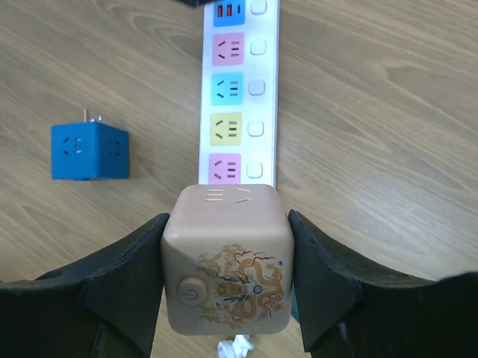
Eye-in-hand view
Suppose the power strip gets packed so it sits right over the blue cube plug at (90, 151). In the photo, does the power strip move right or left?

left

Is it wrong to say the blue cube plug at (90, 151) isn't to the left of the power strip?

yes

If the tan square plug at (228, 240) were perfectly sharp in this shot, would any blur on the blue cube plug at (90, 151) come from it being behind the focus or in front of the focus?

behind the focus

